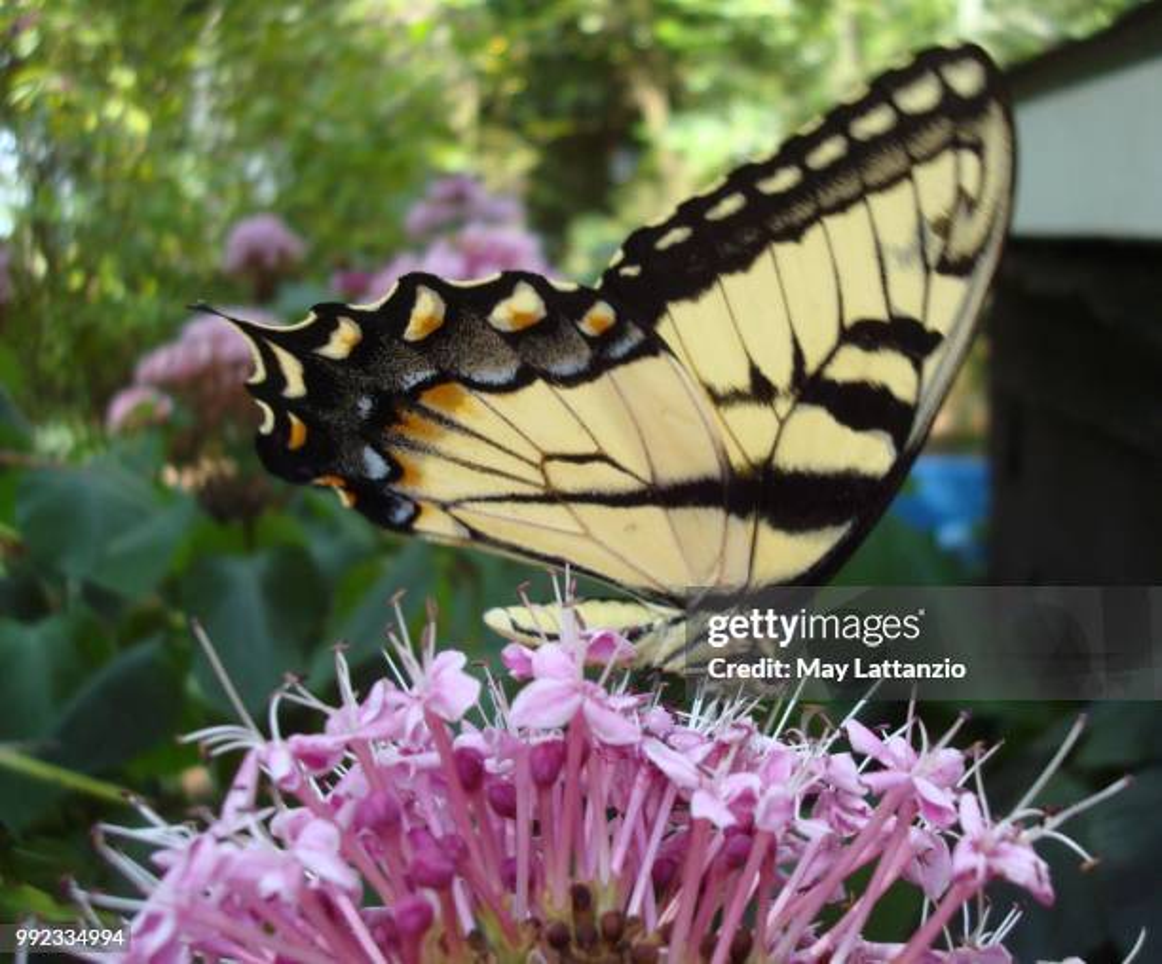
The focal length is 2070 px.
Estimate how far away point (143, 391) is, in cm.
29.8
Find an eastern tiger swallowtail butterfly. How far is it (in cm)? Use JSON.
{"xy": [678, 367], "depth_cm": 22.1}
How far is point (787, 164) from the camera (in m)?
0.21
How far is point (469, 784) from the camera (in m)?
0.17
